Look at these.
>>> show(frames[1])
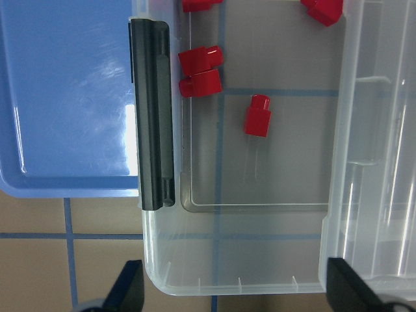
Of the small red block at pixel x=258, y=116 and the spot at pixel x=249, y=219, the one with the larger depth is the spot at pixel x=249, y=219.
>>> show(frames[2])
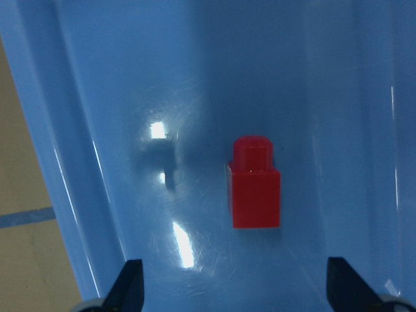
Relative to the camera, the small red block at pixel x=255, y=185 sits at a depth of 7.6 inches.
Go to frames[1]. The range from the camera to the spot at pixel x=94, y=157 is 18.3 inches.
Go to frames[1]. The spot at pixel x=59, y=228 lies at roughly 19.3 inches from the camera.
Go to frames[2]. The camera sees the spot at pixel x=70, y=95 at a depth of 7.8 inches.
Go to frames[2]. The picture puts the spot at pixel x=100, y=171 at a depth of 8.5 inches.
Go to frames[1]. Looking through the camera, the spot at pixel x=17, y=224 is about 19.2 inches away.
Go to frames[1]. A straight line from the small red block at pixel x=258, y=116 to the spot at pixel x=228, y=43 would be 4.5 inches long.
